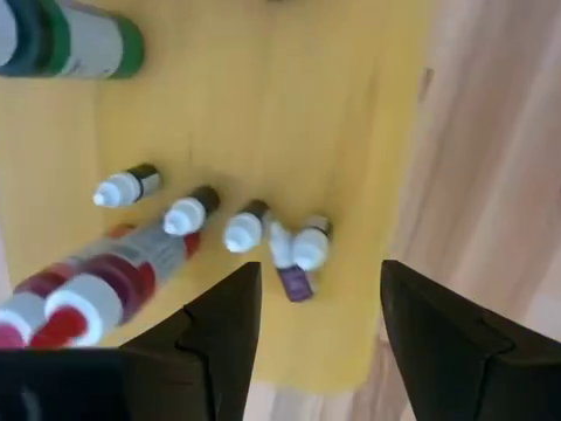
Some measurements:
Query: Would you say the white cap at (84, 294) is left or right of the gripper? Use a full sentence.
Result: Relative to my fingers, the white cap at (84, 294) is on my left.
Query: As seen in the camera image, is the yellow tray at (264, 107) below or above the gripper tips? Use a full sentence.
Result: In the camera image, the yellow tray at (264, 107) is above the gripper tips.
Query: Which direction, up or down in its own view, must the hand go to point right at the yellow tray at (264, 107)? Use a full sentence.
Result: Going by the hand-eye camera, the hand must shift toward the yellow tray up.
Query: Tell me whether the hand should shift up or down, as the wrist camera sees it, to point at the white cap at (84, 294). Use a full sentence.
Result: In my own camera frame, to point at the white cap at (84, 294) I have to go down.
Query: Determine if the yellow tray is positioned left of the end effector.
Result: yep
